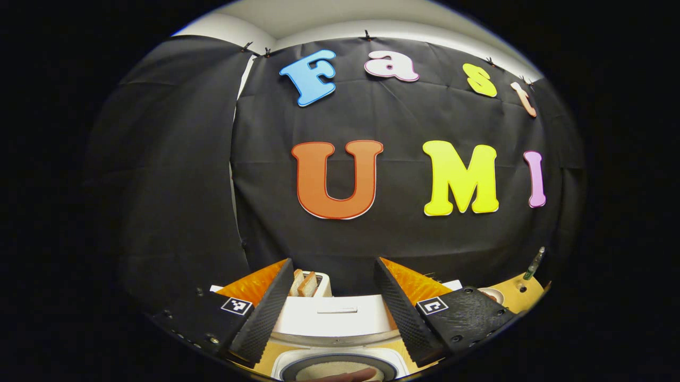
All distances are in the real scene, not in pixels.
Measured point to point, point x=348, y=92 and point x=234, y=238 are 30.1in apart.
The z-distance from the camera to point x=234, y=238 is 21.6in.
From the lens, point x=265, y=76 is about 21.4in away.
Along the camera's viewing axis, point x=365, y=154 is 21.1in out.
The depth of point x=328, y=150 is 21.8in.
